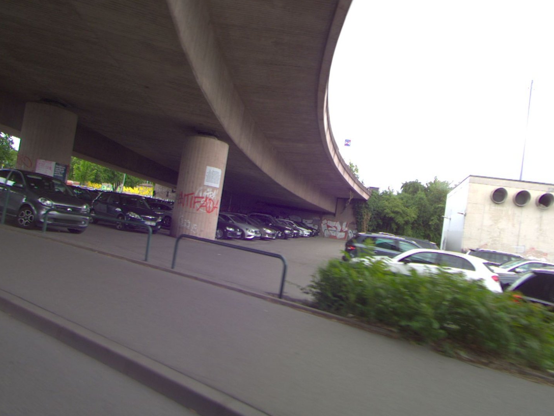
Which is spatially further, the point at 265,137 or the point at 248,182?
the point at 248,182

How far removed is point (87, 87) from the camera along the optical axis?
15.0 m

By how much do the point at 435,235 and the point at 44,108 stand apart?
47961mm

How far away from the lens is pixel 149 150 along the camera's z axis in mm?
26812

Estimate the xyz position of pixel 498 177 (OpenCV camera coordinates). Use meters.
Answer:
(16.21, -2.11, 27.10)

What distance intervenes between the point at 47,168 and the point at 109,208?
342 centimetres

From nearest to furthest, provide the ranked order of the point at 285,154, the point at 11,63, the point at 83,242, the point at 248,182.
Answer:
the point at 83,242, the point at 11,63, the point at 285,154, the point at 248,182

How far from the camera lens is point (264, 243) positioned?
24.3 meters

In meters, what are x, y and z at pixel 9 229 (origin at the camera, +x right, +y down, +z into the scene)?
(-6.55, 0.50, 9.93)

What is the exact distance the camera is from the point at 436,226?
51082 mm

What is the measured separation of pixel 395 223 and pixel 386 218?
5.48 meters

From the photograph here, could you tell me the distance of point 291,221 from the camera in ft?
140

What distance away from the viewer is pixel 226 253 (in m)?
14.6

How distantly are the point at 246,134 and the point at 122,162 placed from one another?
76.0 feet

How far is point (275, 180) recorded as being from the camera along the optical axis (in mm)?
28717

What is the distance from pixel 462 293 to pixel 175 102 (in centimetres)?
1239

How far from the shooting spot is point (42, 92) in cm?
1734

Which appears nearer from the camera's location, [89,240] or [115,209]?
[89,240]

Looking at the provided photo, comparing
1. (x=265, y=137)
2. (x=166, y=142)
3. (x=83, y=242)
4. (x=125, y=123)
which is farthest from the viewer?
(x=265, y=137)

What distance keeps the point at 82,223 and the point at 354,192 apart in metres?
33.7

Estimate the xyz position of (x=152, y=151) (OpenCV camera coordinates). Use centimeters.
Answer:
(-846, -371, 2681)

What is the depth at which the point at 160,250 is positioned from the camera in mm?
12137

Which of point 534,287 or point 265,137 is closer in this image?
point 534,287
